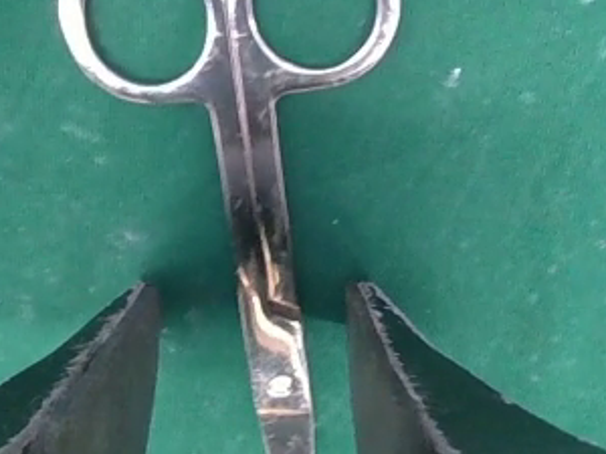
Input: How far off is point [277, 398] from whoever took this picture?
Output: 16.2 cm
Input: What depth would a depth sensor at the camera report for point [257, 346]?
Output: 15.6 cm
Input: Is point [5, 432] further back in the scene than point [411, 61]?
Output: no
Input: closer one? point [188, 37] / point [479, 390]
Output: point [479, 390]
